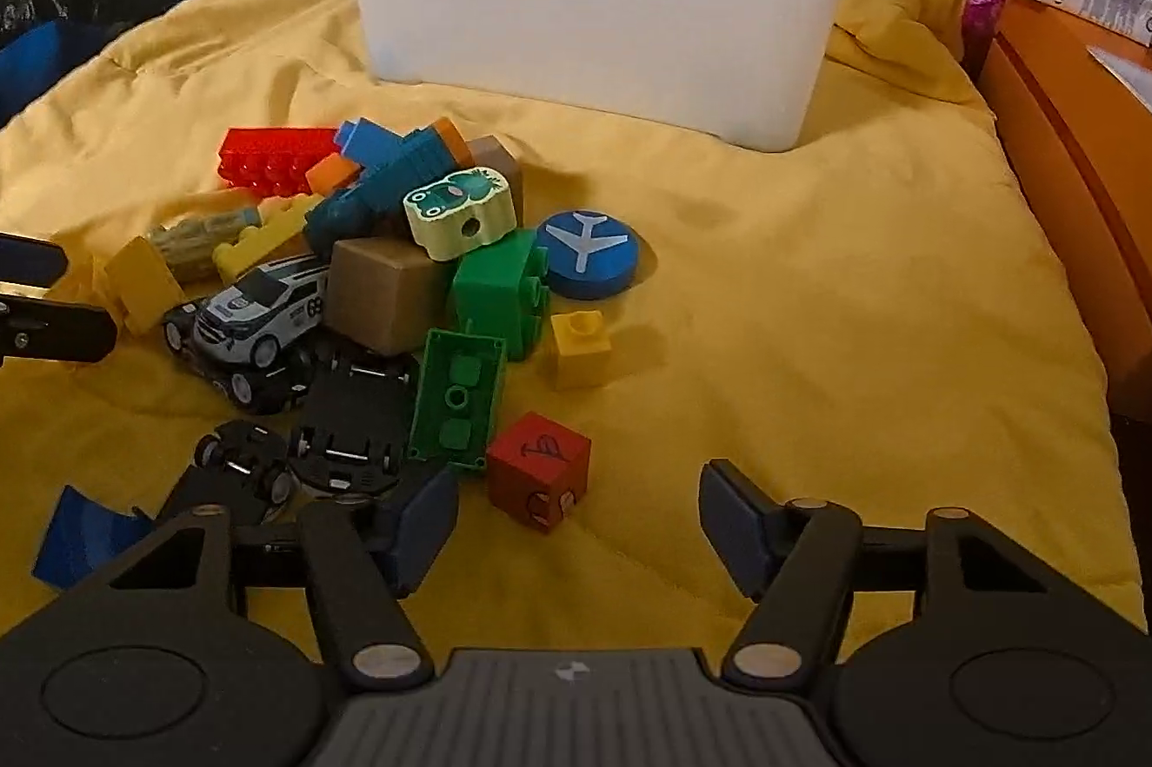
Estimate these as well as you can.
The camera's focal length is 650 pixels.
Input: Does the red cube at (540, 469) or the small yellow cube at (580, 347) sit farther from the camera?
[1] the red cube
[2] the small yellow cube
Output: 2
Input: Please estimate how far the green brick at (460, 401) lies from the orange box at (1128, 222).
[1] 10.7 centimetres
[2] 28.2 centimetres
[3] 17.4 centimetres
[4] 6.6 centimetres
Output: 2
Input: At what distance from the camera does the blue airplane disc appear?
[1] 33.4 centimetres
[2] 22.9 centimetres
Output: 2
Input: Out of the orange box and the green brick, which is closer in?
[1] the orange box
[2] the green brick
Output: 2
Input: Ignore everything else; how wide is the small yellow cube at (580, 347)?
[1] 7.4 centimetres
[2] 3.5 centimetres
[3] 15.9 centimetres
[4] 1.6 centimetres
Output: 4
